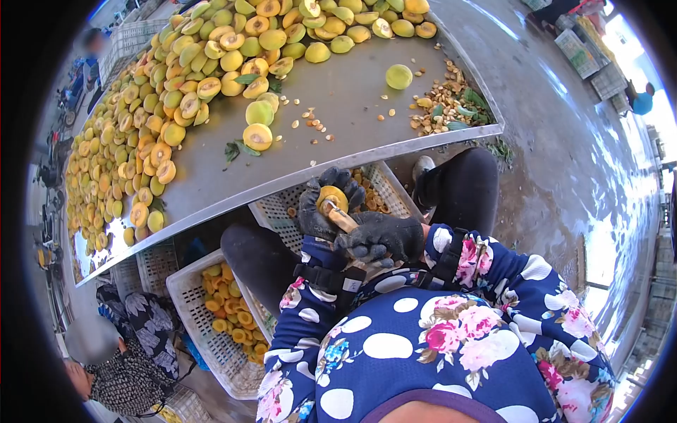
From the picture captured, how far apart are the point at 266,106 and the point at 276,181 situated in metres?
0.175

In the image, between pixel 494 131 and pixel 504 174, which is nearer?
pixel 494 131

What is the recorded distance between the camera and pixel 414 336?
21.1cm

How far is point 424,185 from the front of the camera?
2.185ft

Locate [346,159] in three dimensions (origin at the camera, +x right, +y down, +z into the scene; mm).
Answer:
(-20, -100, 360)

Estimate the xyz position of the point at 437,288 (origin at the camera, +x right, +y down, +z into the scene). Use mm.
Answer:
(122, 109, 309)

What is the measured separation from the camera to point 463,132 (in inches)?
14.38

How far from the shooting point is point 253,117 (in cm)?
37.4

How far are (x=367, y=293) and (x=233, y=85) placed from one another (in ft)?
1.812

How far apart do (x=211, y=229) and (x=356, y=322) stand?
2.544 ft

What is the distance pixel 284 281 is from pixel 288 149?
264 millimetres

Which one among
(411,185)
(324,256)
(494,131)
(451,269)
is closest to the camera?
(451,269)

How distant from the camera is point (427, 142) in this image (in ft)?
1.204

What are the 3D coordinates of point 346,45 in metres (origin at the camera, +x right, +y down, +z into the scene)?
(-0.029, -0.413, 0.399)

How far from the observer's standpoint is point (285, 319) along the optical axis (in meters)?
0.311

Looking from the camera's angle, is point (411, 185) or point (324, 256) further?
point (411, 185)

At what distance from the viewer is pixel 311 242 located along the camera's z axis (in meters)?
0.328

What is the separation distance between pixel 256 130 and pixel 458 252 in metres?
0.419

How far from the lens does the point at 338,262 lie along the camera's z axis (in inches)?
13.52

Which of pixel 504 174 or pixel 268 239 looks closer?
pixel 268 239

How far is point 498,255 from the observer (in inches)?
10.50

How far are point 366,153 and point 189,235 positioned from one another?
879mm

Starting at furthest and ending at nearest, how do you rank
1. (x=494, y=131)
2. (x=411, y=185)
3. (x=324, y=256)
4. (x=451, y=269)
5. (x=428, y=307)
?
1. (x=411, y=185)
2. (x=494, y=131)
3. (x=324, y=256)
4. (x=451, y=269)
5. (x=428, y=307)
